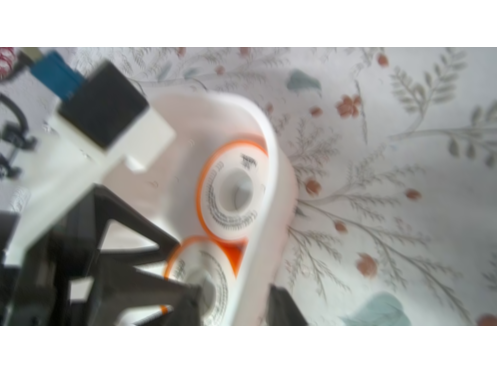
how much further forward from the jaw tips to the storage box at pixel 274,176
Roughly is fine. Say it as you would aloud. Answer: two inches
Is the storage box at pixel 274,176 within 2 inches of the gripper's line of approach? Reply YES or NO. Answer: YES
